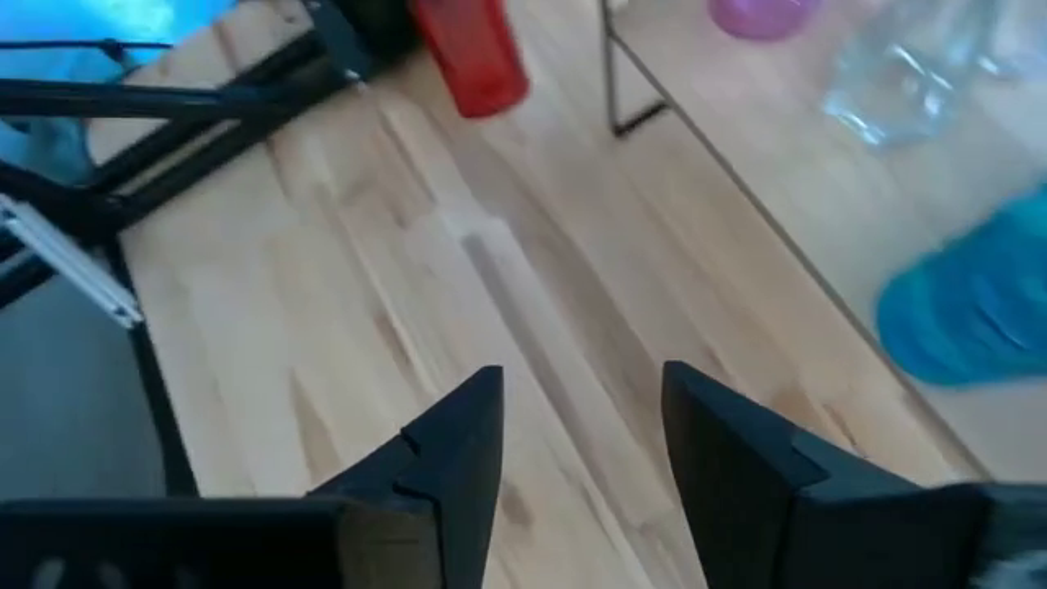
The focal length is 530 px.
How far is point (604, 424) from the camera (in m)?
0.420
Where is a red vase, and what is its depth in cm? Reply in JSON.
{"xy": [467, 33], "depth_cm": 34.7}
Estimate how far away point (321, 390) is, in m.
0.475
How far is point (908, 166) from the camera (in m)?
0.278
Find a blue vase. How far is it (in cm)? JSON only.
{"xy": [961, 310], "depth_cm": 19.6}
